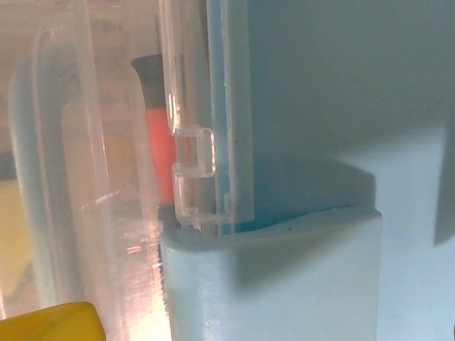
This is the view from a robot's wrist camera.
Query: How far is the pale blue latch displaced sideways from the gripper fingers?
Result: left by 0.002 m
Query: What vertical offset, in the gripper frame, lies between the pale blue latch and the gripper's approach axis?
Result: up by 0.011 m
